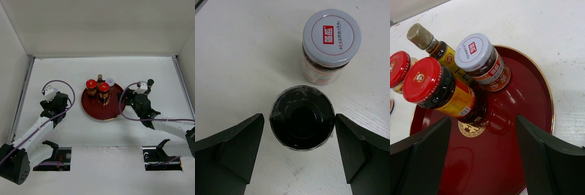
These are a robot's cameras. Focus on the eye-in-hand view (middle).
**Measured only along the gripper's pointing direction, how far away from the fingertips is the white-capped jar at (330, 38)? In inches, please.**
about 2.7 in

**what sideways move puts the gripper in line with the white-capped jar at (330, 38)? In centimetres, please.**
right 3.2 cm

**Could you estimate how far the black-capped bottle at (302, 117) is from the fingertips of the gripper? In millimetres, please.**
about 20 mm

